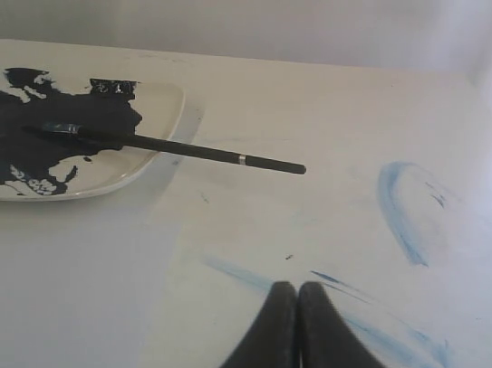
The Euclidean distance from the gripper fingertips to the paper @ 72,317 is 23 cm.
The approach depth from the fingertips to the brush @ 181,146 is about 30 cm.
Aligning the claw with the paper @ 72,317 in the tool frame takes 14 cm left and 10 cm down.
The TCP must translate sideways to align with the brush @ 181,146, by 10 cm left.
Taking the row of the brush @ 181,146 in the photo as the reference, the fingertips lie below it.
